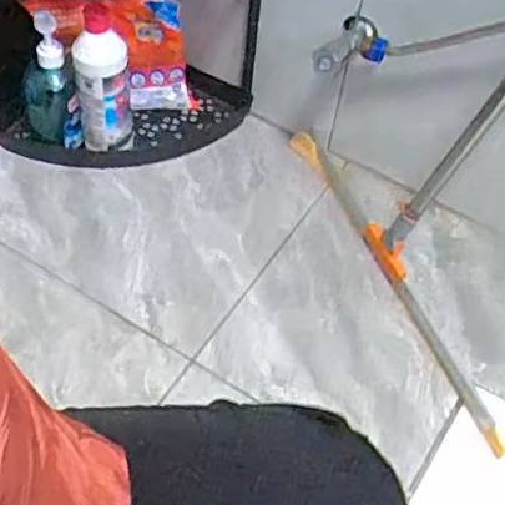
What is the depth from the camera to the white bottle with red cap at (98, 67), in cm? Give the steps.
Opposite edges: (94, 1), (108, 150)
True size parallel to the image plane: about 18.1 cm
Size in pixels = sqrt((108 - 94)^2 + (150 - 1)^2) = 150 px
Focal length: about 730 px
Depth = focal length * true size / size in pixels = 730 * 18.1 / 150 = 88.1 cm
